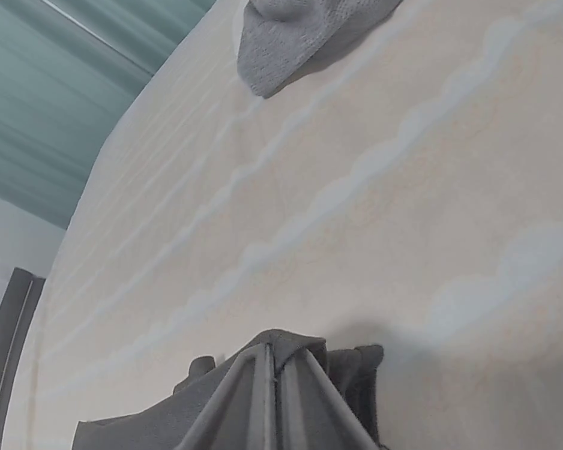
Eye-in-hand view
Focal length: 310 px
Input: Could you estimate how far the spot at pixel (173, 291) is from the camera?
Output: 22.8 cm
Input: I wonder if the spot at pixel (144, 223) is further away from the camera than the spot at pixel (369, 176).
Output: Yep
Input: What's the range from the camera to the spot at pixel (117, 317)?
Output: 28.9 cm
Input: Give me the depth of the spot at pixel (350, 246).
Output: 13.5 cm
